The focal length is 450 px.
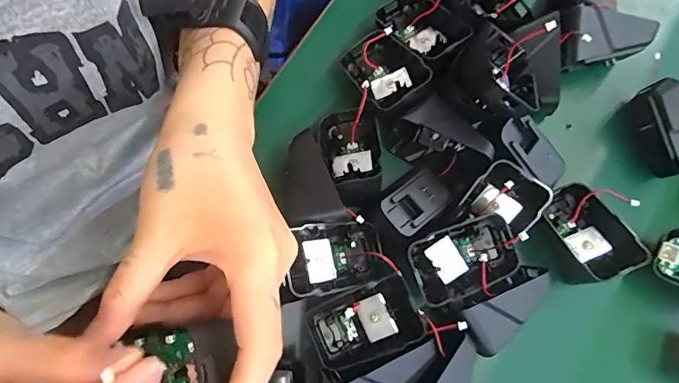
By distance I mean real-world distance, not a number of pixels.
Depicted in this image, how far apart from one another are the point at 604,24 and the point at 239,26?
268 millimetres

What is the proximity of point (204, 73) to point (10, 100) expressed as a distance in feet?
0.317

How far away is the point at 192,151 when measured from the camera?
20.6cm

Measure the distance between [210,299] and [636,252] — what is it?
0.916 ft

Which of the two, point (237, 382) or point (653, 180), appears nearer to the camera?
point (237, 382)

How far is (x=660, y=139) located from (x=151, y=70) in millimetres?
362

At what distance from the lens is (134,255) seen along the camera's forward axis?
0.191 meters

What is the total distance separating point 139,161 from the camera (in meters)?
0.316

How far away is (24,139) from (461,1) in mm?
303

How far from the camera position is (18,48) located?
198 mm

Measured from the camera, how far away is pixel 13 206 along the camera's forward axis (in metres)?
0.299

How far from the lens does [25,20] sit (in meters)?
0.192

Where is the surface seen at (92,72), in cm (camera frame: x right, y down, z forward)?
(-13.1, -6.3, 23.0)

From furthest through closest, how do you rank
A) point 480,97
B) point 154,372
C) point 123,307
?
point 480,97 → point 123,307 → point 154,372

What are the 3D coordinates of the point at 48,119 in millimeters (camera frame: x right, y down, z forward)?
(-161, -40, 236)

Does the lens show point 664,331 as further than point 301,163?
Yes

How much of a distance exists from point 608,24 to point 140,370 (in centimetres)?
38.5

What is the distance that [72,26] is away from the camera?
20.2 cm

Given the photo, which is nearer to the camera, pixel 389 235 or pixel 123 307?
pixel 123 307

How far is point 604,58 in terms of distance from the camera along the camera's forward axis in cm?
36.5

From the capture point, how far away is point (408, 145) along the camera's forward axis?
1.172ft

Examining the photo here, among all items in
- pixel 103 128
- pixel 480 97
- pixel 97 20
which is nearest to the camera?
pixel 97 20

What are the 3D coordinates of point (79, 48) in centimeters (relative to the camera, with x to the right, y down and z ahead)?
(-12.8, -7.0, 21.4)
